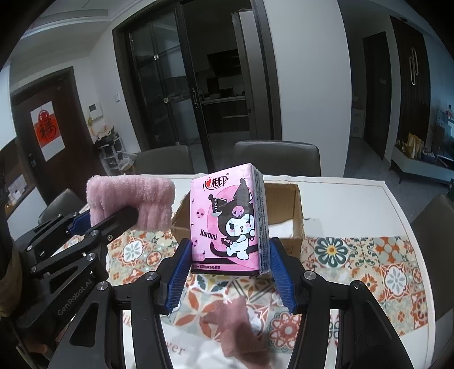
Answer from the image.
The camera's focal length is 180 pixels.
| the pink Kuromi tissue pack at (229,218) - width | 5.3 cm. |
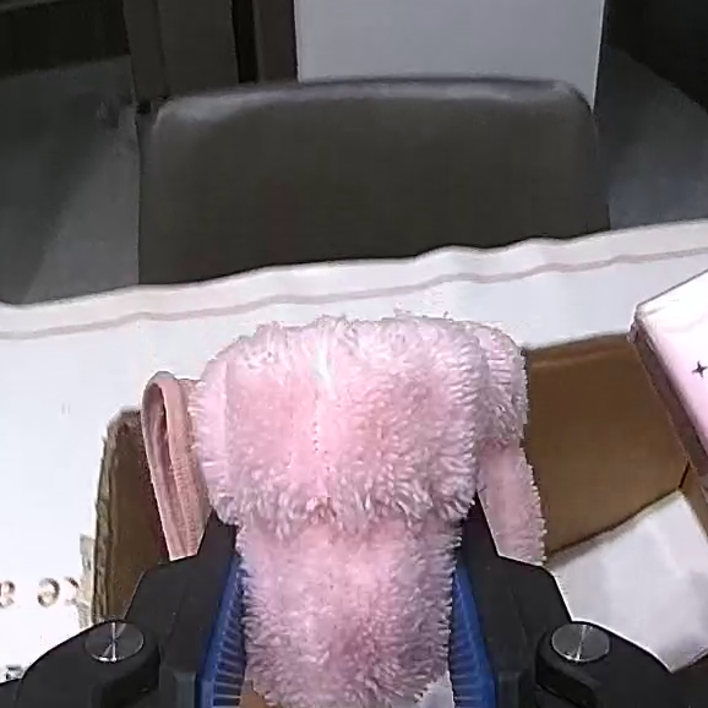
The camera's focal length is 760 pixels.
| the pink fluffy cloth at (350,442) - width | 4.6 cm. |
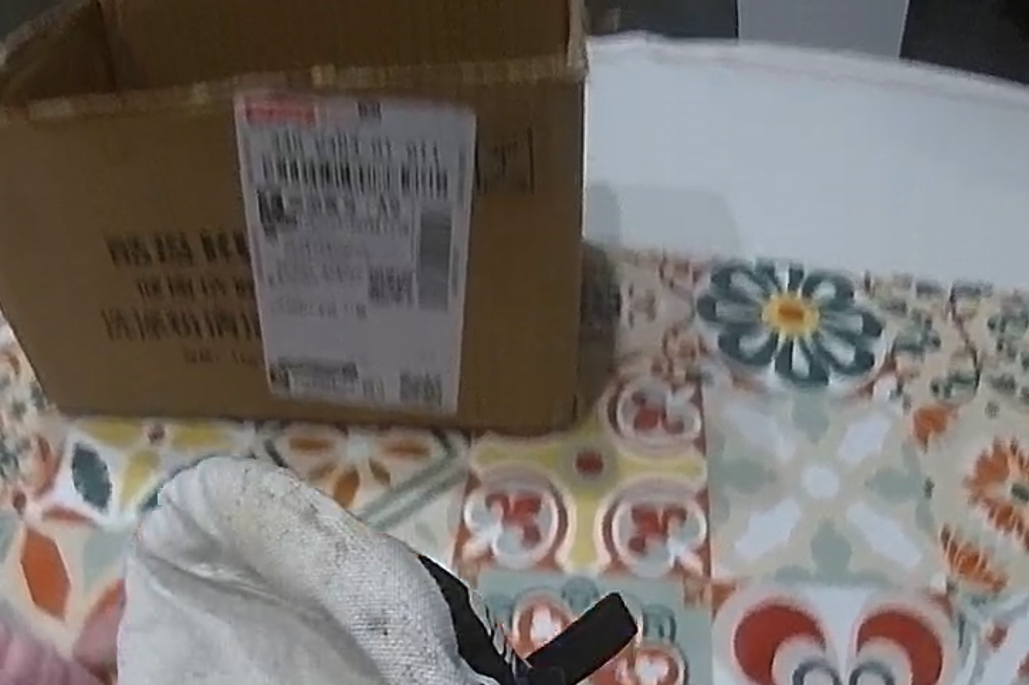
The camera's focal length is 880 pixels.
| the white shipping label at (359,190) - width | 7.2 cm. |
